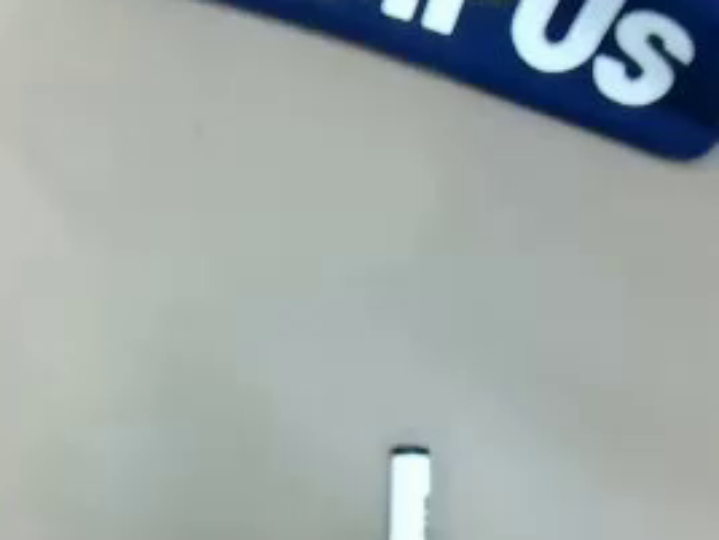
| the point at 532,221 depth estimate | 0.268 metres |
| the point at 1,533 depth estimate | 0.223 metres |
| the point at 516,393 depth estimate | 0.256 metres |
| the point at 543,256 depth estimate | 0.266 metres |
